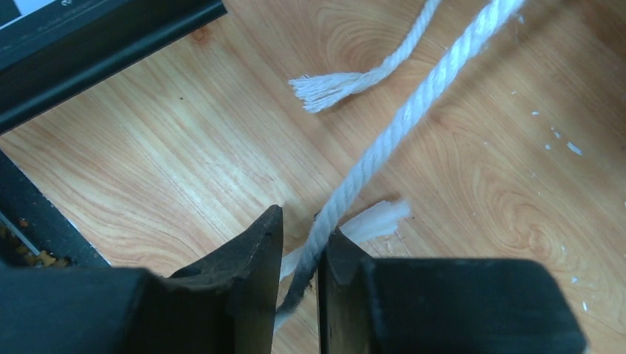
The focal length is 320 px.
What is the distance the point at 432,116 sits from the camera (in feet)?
0.52

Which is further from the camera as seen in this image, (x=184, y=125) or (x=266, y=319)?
(x=184, y=125)

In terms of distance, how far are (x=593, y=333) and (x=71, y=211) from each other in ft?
0.89

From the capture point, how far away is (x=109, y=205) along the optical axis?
0.16m

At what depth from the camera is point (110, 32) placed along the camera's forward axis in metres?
0.14

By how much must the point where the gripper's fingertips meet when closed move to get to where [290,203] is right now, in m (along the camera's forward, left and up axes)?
(0.010, 0.004, 0.004)

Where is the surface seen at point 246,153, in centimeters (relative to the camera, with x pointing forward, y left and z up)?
(15.9, 3.2, 1.1)

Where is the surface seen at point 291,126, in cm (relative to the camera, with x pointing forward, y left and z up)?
(15.9, 0.9, 2.4)

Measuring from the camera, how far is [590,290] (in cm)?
15.7

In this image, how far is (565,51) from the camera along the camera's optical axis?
6.18 inches

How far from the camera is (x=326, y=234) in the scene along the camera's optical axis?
0.347 ft

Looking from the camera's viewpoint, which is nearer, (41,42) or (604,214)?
(41,42)

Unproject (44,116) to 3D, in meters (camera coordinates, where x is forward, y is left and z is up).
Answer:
(0.160, 0.135, 0.030)

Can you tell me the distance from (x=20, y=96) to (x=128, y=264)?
93 millimetres

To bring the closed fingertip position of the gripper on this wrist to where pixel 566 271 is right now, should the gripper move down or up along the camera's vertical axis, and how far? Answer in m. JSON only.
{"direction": "down", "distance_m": 0.031}

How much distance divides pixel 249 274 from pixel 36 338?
0.06 m

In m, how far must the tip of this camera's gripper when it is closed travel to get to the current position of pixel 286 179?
0.02

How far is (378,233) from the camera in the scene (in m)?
0.16

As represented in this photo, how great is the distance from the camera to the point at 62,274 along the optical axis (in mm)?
34

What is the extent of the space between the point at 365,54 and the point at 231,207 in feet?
0.33

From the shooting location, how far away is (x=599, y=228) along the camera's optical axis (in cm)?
15.7

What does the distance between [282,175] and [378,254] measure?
0.06 meters

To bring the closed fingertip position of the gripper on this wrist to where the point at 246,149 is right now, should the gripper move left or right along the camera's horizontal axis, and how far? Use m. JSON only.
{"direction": "left", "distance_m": 0.026}

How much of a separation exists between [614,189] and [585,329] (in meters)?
0.07
